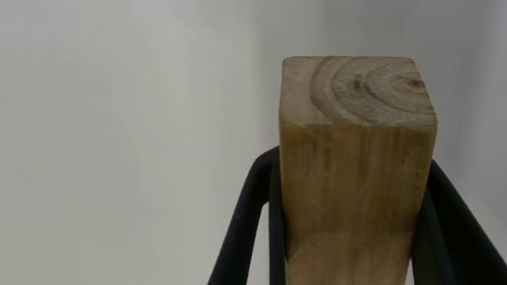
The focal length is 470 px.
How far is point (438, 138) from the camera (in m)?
0.190
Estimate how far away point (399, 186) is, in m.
0.095
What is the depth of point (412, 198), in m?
0.096
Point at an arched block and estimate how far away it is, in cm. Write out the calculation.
Position in the image: (355, 183)
Edge pixels: (281, 187), (425, 187)
Size in the image = 425 - 281 = 144 px
Actual size ≈ 2.9 cm
Depth = focal length * actual size / size in the image = 470 * 2.9 / 144 = 9.5 cm
